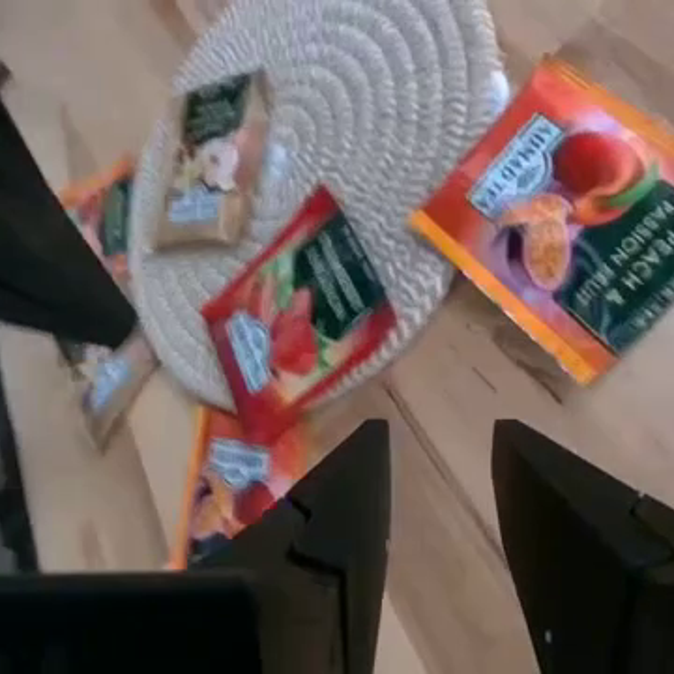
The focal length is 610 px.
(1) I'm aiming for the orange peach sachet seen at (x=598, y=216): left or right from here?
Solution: Right.
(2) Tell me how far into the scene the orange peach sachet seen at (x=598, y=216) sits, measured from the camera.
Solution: Looks like 16.7 centimetres.
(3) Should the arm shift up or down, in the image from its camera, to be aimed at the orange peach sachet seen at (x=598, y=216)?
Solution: Direction: up.
